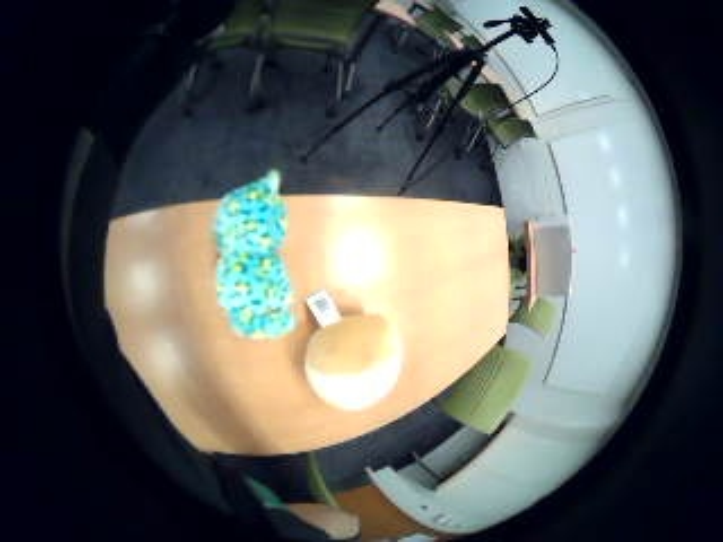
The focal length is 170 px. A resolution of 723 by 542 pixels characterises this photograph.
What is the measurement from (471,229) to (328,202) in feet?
1.091

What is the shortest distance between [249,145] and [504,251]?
4.388 feet

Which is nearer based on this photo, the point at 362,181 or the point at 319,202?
the point at 319,202

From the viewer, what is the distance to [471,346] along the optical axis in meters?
0.388

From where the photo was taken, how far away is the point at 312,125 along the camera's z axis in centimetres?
88.2

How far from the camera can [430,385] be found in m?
0.324

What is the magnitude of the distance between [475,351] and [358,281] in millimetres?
430

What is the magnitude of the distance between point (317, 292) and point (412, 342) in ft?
0.652

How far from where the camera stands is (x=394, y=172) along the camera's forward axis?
1.141m

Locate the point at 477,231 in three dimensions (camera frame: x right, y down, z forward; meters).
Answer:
(0.279, -0.074, 0.379)

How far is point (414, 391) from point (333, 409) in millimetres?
181

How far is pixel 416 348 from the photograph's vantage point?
0.297 meters

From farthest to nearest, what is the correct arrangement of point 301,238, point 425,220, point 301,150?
point 301,150 > point 425,220 > point 301,238

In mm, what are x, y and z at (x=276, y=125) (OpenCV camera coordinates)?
(-567, -854, 797)

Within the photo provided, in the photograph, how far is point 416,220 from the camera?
290 mm

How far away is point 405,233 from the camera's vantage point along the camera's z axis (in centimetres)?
28.0

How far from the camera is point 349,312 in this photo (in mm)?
241

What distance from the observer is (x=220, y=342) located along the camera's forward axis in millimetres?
159

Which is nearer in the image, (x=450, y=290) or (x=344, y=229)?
(x=344, y=229)

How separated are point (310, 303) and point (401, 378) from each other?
23.1cm

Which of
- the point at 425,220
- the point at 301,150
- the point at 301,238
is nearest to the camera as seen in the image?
the point at 301,238

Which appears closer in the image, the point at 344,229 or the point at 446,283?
the point at 344,229

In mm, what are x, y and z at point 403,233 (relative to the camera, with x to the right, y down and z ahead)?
(60, -45, 277)
